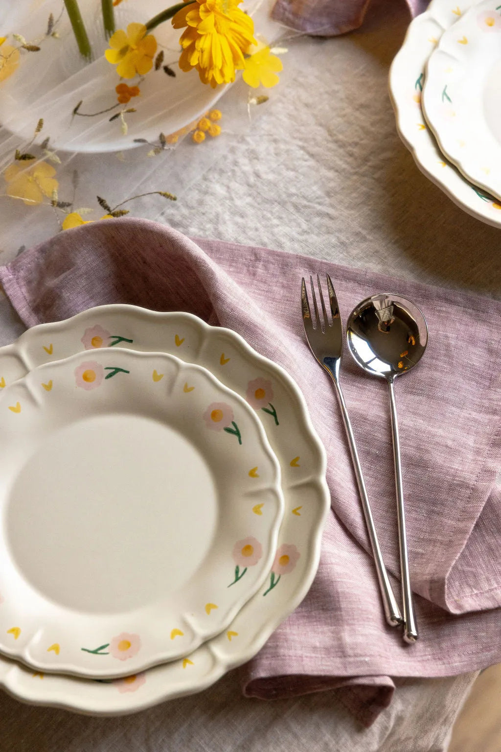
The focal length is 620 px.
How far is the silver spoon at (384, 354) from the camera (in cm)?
61.7
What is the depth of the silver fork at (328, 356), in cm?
61.4
